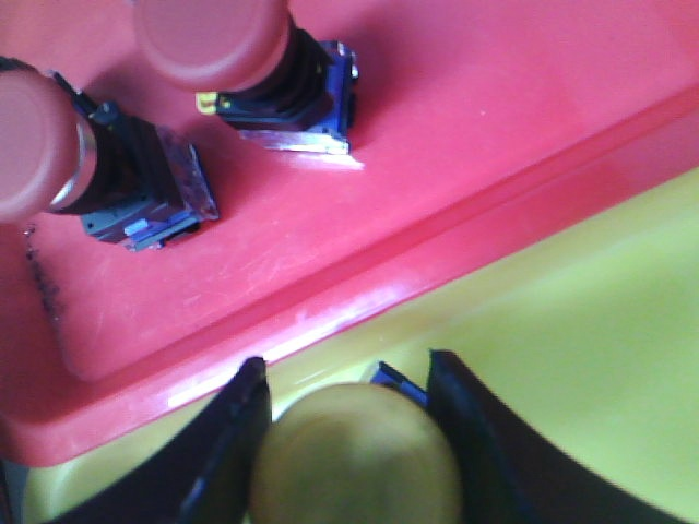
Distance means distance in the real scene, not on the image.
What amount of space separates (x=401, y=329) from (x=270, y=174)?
2.92 inches

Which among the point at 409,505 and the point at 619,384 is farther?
the point at 619,384

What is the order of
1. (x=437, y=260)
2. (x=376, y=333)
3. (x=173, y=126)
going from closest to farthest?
1. (x=437, y=260)
2. (x=376, y=333)
3. (x=173, y=126)

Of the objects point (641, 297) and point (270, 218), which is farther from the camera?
point (270, 218)

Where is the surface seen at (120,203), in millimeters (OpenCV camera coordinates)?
(-69, -14, 166)

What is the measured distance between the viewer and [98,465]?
0.614 feet

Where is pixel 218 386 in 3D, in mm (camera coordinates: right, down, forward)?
(-39, 42, 166)

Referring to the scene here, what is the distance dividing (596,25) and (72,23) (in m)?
0.203

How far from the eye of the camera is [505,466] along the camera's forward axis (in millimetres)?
72

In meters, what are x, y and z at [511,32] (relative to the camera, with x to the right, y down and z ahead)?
(0.056, -0.073, 0.182)

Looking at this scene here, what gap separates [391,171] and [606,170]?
0.069 meters

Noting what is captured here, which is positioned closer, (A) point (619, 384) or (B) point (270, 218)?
(A) point (619, 384)

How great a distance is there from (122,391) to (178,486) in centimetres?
12.0

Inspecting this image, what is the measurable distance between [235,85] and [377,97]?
7.6cm

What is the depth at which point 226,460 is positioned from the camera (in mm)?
76

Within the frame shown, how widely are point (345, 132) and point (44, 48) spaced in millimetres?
144

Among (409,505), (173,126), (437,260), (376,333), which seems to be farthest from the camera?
(173,126)

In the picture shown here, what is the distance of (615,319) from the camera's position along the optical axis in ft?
0.558

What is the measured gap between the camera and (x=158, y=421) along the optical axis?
0.185 meters

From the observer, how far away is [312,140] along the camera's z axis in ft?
0.588

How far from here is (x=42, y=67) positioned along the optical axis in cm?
22.8

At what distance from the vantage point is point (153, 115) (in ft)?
0.700

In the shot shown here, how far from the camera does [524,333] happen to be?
176 mm
